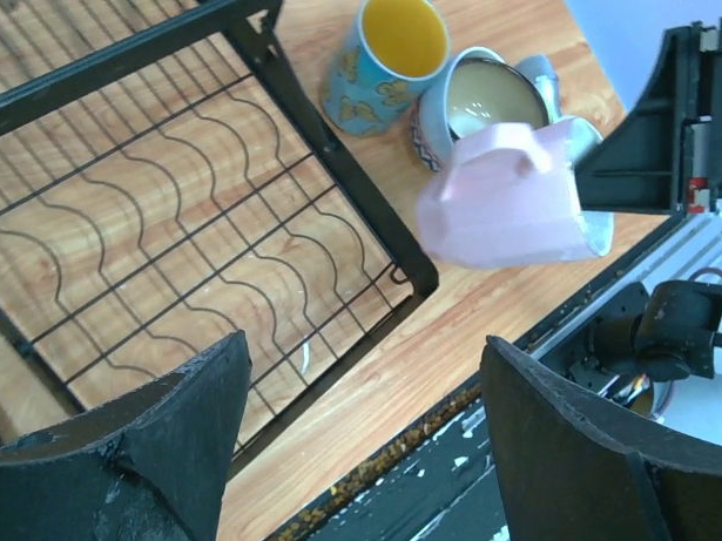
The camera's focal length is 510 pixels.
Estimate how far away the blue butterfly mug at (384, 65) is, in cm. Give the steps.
Real size ≈ 7.9 cm
Endpoints: (343, 44), (428, 87)
Size in the image = √((428 − 343)² + (87 − 44)²) = 95 px
Depth = focal length × real size / size in the image = 510 × 7.9 / 95 = 42.4 cm
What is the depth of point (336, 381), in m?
0.462
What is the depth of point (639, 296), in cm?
61.9
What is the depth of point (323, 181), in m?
0.467
